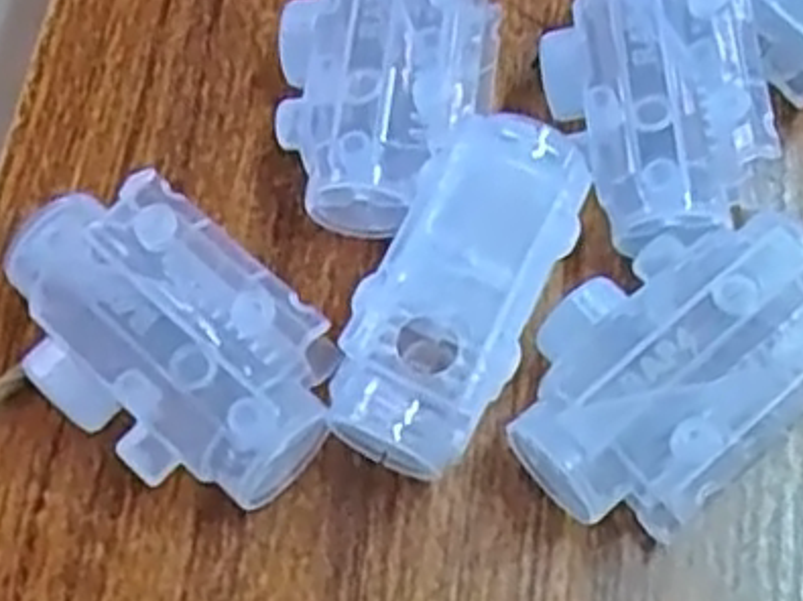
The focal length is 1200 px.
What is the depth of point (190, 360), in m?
0.222
